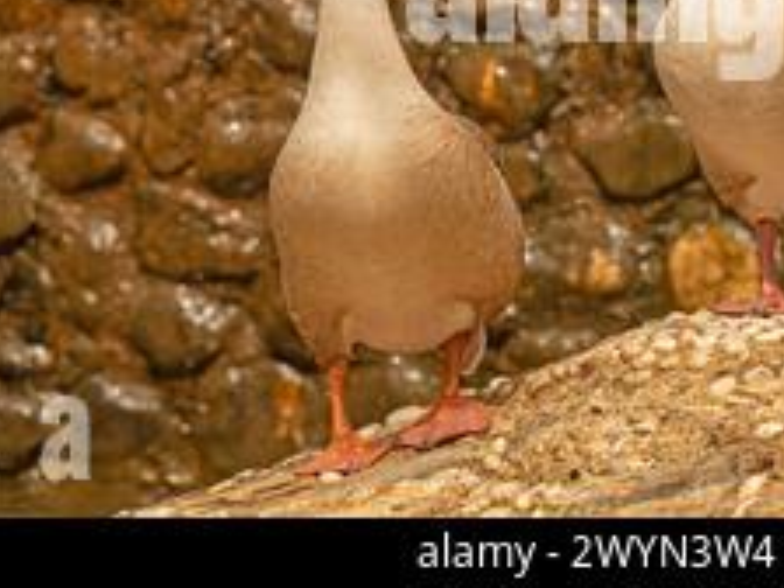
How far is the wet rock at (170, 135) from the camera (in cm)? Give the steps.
Edge pixels: (176, 83), (164, 176)
True size ≈ 26.3 cm
Apparent size = sqrt((176 - 164)^2 + (176 - 83)^2) = 94 px
Focal length ≈ 3040 px
Distance from the camera = focal length * true size / apparent size = 3040 * 26.3 / 94 = 850.6 cm
